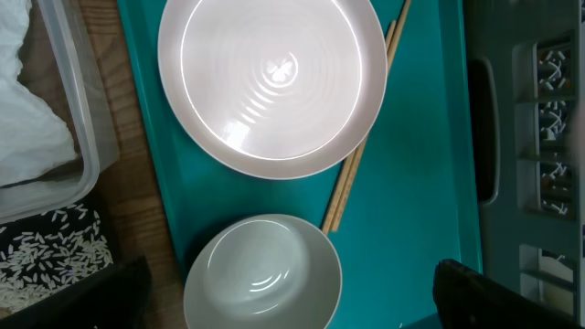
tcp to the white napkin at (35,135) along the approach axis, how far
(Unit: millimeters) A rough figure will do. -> ~118 mm
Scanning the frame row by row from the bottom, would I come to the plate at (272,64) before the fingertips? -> no
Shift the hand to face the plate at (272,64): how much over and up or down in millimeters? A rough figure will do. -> 18 mm to the left, 38 mm up
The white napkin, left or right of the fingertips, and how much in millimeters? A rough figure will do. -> 177 mm to the left
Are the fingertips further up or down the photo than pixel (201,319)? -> up
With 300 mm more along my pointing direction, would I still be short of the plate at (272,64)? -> no
